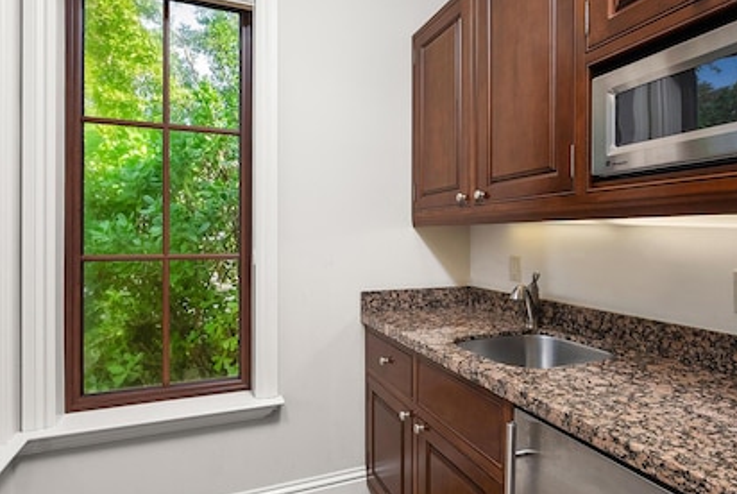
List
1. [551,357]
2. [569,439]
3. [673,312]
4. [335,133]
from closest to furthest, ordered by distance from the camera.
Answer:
[569,439] → [673,312] → [551,357] → [335,133]

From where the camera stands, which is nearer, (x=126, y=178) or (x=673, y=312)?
(x=673, y=312)

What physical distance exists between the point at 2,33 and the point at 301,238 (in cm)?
124

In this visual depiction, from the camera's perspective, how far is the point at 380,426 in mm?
1917

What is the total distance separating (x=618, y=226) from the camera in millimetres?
1526

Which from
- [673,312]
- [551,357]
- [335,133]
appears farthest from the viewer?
[335,133]

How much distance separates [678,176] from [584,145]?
0.84 ft

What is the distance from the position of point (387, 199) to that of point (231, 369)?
41.2 inches

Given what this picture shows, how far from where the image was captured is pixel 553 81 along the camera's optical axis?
1.29 metres

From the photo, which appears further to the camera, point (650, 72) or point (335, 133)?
point (335, 133)

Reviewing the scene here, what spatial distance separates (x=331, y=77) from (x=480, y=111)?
0.72 metres

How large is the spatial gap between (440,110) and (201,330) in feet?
4.58

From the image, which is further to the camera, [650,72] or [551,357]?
[551,357]

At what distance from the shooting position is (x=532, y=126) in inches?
54.0

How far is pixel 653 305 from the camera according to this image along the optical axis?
141 centimetres

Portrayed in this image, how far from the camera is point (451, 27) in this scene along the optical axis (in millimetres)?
1774

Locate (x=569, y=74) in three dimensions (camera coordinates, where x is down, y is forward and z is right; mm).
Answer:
(-485, 1235, 561)

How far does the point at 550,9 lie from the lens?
1.29 m

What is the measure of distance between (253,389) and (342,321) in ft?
1.58

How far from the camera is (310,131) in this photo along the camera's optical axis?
1.92 m

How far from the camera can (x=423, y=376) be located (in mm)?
1534

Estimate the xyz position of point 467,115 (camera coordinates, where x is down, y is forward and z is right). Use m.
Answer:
(-0.51, 1.69, 0.38)

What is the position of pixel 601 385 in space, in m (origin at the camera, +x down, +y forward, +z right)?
(0.34, 1.09, 0.56)
